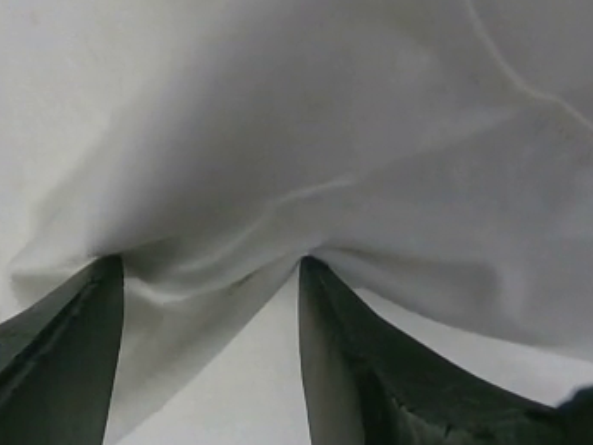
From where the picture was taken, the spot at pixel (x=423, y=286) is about 15.2 centimetres away.
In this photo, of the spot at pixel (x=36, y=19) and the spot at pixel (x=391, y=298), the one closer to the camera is the spot at pixel (x=36, y=19).
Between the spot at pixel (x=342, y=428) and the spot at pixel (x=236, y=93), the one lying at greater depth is the spot at pixel (x=236, y=93).
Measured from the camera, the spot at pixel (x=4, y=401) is 7.4 centimetres away.
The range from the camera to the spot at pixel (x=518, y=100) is 12.4 centimetres.
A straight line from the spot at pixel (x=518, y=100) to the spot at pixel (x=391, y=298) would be 5.3 centimetres long.
